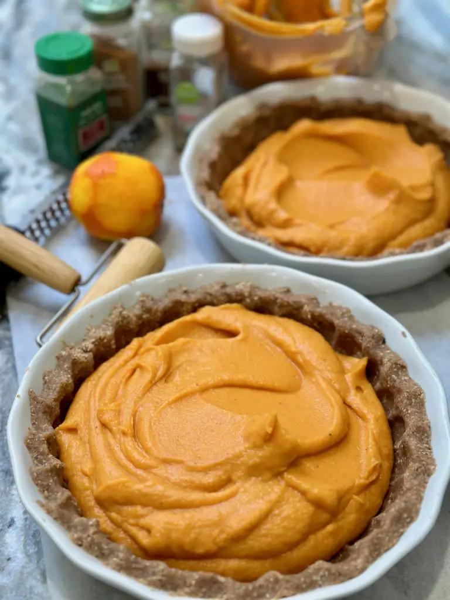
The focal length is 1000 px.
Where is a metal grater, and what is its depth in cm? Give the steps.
Pixel: (59, 199)
Endpoints: (2, 282), (154, 109)
Size in pixels = sqrt((154 - 2)**2 + (282 - 109)**2) = 230 px
Real size ~ 19.4 cm
Distance = focal length * real size / size in pixels = 1000 * 19.4 / 230 = 84.3 cm
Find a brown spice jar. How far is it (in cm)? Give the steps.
Pixel: (119, 78)
Endpoints: (109, 39), (128, 119)
Size in pixels = sqrt((128 - 109)**2 + (119 - 39)**2) = 82 px
Real size ~ 7.2 cm
Distance = focal length * real size / size in pixels = 1000 * 7.2 / 82 = 87.8 cm
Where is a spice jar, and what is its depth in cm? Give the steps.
Pixel: (70, 97)
Endpoints: (64, 32), (77, 164)
Size in pixels = sqrt((77 - 64)**2 + (164 - 32)**2) = 133 px
Real size ~ 10.9 cm
Distance = focal length * real size / size in pixels = 1000 * 10.9 / 133 = 82.0 cm
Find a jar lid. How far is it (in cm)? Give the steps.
Pixel: (65, 53)
Endpoints: (35, 54), (92, 52)
Size in pixels = sqrt((92 - 35)**2 + (54 - 52)**2) = 57 px
Real size ~ 4.6 cm
Distance = focal length * real size / size in pixels = 1000 * 4.6 / 57 = 80.7 cm
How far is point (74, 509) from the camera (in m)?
0.601
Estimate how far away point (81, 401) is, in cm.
64.6
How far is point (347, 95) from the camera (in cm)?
85.0
